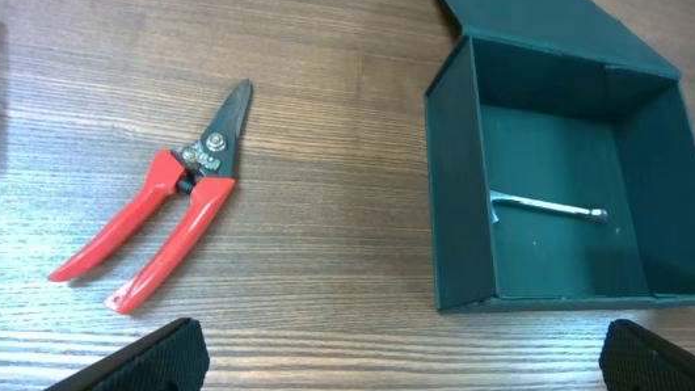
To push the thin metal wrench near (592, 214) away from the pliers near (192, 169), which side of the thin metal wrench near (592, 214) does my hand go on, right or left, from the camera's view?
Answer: Left
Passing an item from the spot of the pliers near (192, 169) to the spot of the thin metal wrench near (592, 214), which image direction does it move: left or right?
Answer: Right
